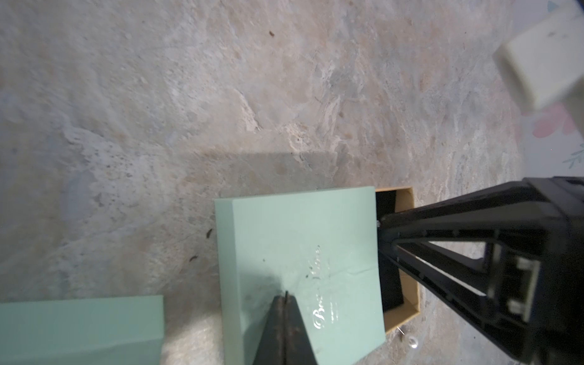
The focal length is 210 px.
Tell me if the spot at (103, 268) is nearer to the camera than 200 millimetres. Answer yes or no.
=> yes
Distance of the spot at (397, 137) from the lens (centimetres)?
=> The spot at (397, 137) sits about 21.5 centimetres away.
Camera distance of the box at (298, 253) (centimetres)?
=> 10.3 centimetres, roughly.
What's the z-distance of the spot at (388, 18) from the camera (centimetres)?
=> Roughly 21.6 centimetres from the viewpoint.
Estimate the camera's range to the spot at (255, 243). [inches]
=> The depth is 3.6 inches.
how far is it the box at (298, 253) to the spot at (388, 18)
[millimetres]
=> Estimated: 237 millimetres.
